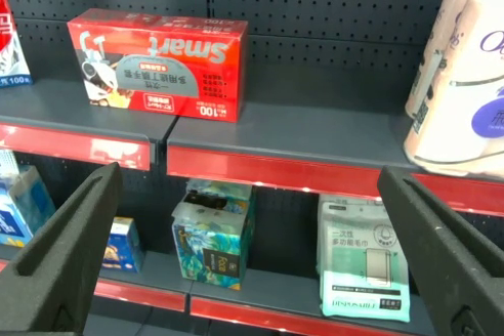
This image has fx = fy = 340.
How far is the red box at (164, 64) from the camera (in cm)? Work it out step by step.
Physical size: about 23.0 cm
Endpoints: (78, 58), (243, 71)
Apparent size = sqrt((243 - 78)^2 + (71 - 58)^2) = 166 px
Depth = focal length * physical size / apparent size = 340 * 23.0 / 166 = 47.1 cm
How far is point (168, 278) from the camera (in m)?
0.725
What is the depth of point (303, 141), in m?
0.451
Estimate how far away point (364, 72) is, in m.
0.604
